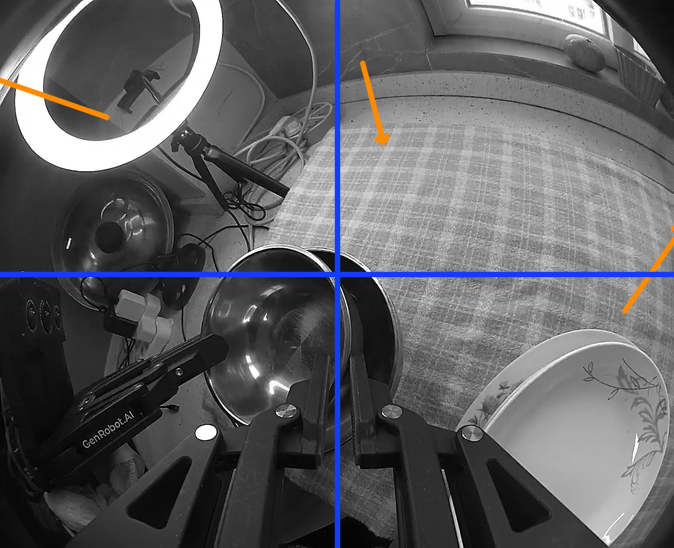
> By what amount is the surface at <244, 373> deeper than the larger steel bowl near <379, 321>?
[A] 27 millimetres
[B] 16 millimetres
A
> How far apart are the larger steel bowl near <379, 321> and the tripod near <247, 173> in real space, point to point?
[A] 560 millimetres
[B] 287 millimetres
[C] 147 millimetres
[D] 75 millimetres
B
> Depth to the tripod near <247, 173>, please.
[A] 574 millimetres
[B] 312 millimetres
B
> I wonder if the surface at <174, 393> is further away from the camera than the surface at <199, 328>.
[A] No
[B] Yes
A
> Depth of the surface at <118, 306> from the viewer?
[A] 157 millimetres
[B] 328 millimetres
B
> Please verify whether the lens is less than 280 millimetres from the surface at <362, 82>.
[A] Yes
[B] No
B
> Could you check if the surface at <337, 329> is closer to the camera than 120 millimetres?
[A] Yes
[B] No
B
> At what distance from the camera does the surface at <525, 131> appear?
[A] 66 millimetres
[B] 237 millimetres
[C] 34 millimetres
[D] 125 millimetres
B
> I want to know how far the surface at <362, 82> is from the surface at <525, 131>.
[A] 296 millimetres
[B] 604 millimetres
A
